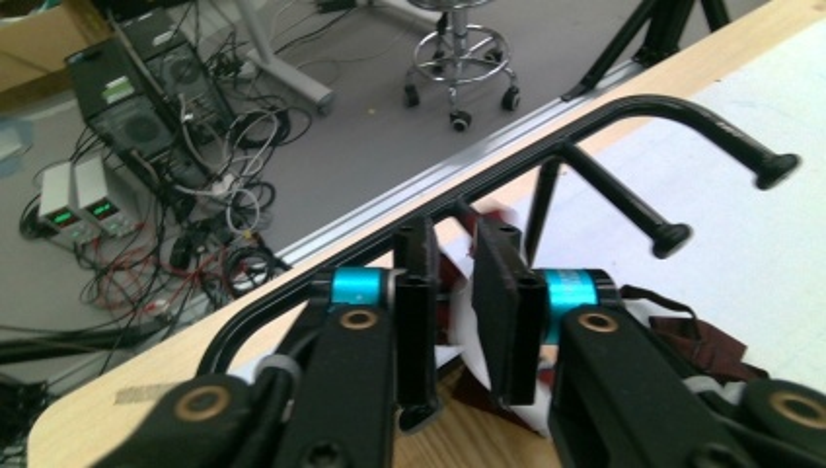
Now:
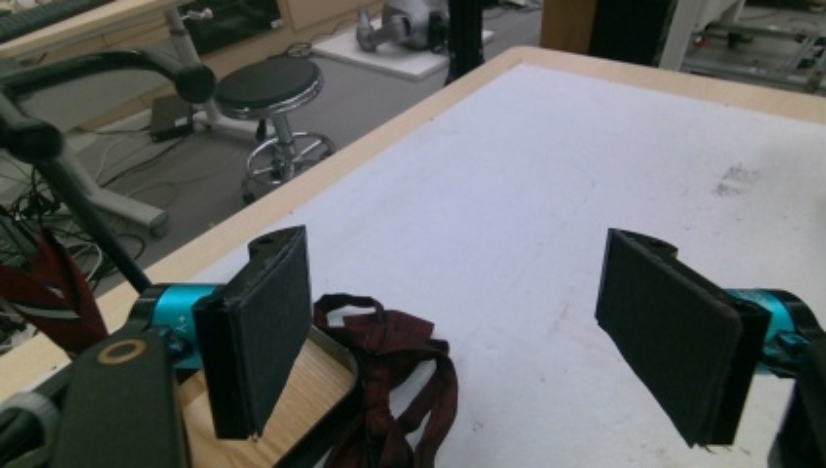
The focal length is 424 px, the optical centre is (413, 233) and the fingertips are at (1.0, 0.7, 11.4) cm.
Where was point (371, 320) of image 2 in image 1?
[683, 329]
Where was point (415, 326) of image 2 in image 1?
[727, 344]
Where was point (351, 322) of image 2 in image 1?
[657, 324]
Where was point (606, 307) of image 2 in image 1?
out of view
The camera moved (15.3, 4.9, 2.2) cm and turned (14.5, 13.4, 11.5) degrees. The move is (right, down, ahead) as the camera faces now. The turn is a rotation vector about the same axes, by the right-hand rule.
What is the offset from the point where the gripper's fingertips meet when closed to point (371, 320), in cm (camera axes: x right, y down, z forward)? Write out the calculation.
Same point in image 1: (683, 329)
Lens distortion: small
Without the rotation = (683, 329) rotated by (-14.5, -13.4, -11.5) degrees = (596, 386)
Parallax in x = 596 - 371 = 225 px
Pixels from centre = 596 - 413 = 183 px
Depth = (focal length * move right - pixels from centre * move ahead) / parallax = (424 * 15.3 - 183 * 2.2) / 225 = (6487.2 - 402.6) / 225 = 6084.6 / 225 = 27.0 cm
Right of the camera = (x - centre x) * depth / focal length = (371 - 413) * 27.0 / 424 = -2.7 cm
Down from the camera = (y - centre y) * depth / focal length = (320 - 233) * 27.0 / 424 = 5.5 cm
Offset = (right, down, depth) - fingertips = (-2.7, 5.5, 27.0) - (1.0, 0.7, 11.4) = (-3.7, 4.8, 15.6) cm
Between the fingers? no
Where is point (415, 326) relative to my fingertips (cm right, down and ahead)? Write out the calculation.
Same point in image 1: (727, 344)
Lens distortion: small
Without the rotation = (727, 344) rotated by (-14.5, -13.4, -11.5) degrees = (636, 389)
Parallax in x = 636 - 415 = 221 px
Pixels from centre = 636 - 413 = 223 px
Depth = (focal length * move right - pixels from centre * move ahead) / parallax = (424 * 15.3 - 223 * 2.2) / 221 = (6487.2 - 490.6) / 221 = 5996.6 / 221 = 27.1 cm
Right of the camera = (x - centre x) * depth / focal length = (415 - 413) * 27.1 / 424 = 0.1 cm
Down from the camera = (y - centre y) * depth / focal length = (326 - 233) * 27.1 / 424 = 5.9 cm
Offset = (right, down, depth) - fingertips = (0.1, 5.9, 27.1) - (1.0, 0.7, 11.4) = (-0.9, 5.2, 15.7) cm
Between the fingers? no
